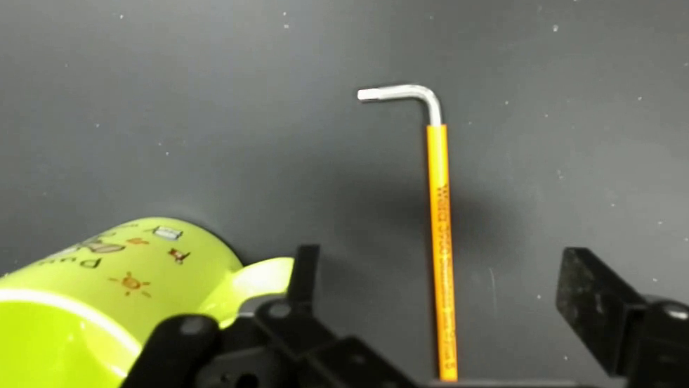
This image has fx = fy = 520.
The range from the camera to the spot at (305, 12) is 214 millimetres.
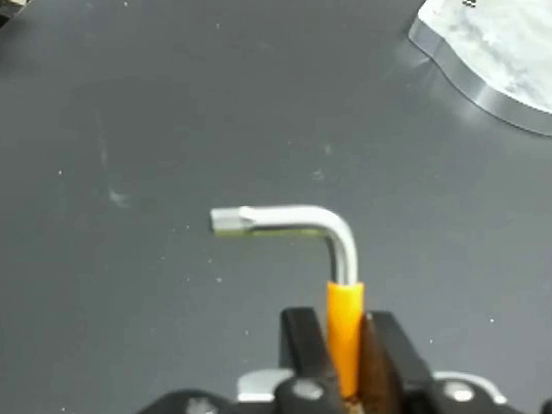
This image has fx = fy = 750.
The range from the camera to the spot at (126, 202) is 401 millimetres.
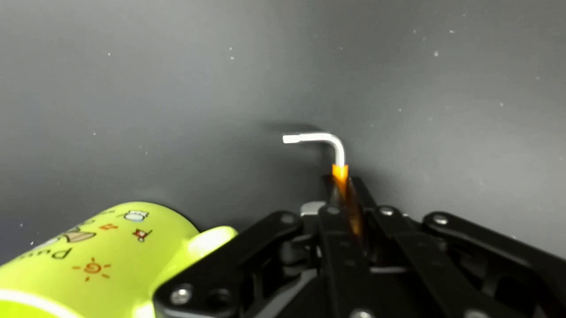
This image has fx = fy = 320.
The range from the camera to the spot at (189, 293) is 85 millimetres.
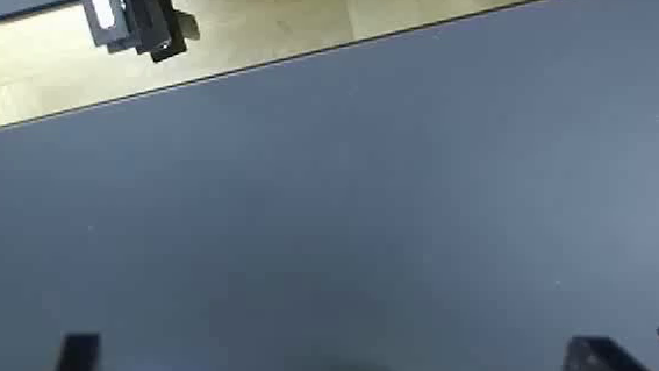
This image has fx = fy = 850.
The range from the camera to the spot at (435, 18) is 1228 millimetres.
